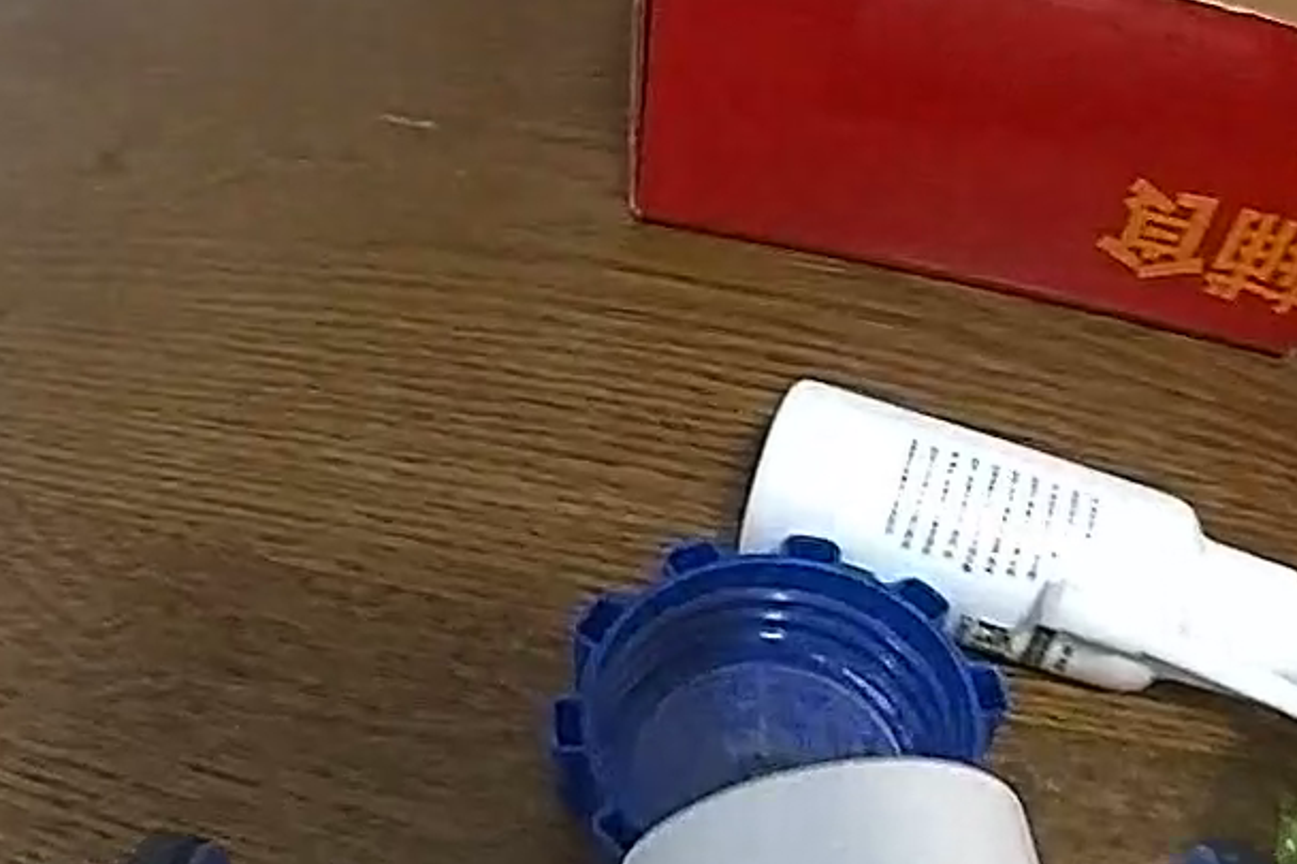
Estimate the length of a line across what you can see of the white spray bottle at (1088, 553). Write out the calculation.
Physical size ≈ 2.7 cm
Edges: (1049, 673), (1114, 476)
Size in the image = √((1114 - 1049)² + (673 - 476)²) = 207 px
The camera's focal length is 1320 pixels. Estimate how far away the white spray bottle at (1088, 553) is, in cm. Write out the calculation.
Distance = focal length · physical size / size in the image = 1320 · 2.7 / 207 = 17.2 cm
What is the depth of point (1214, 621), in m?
0.16
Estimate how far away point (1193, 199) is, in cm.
21.4
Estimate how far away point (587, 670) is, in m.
0.15
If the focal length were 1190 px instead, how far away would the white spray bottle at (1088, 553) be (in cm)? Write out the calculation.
Distance = focal length · physical size / size in the image = 1190 · 2.7 / 207 = 15.5 cm
